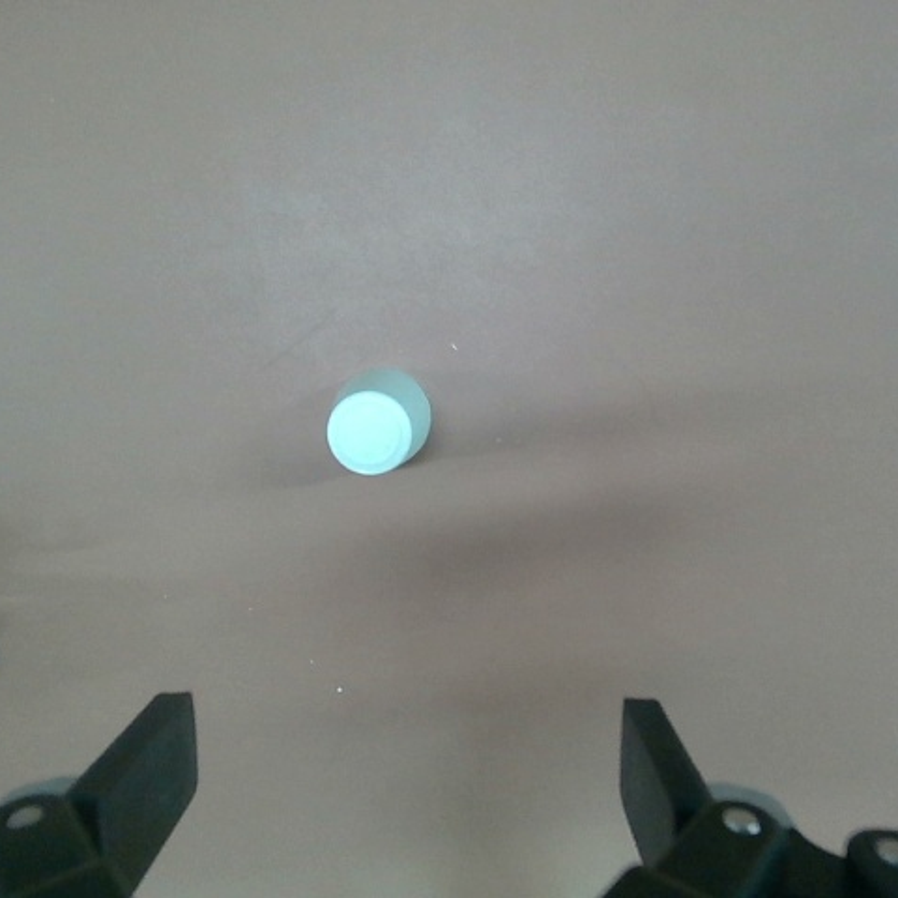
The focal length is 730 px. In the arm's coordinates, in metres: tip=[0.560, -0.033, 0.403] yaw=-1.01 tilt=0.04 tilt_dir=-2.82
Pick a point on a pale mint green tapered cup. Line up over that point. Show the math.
Pale mint green tapered cup: pixel (380, 416)
Where the gripper would land: (448, 449)
Error right in the picture ≈ -0.042 m
Error up in the picture ≈ 0.036 m
Picture right, in the arm's axes = (cos(yaw), sin(yaw)) = (cos(-1.01), sin(-1.01)) = (0.532, -0.847)
Picture up, in the arm's axes = (-sin(yaw), cos(yaw)) = (0.847, 0.532)
Move = error right · picture right + error up · picture up = -0.042 · (0.532, -0.847) + 0.036 · (0.847, 0.532) = (0.008, 0.055) m
New position = tip + move = (0.560, -0.033) + (0.008, 0.055) = (0.568, 0.022) m
Distance to move = √(0.008² + 0.055²) = 0.056 m
Lined up to begin with (within 0.02 m)? 0.056 ≥ 0.02, so no
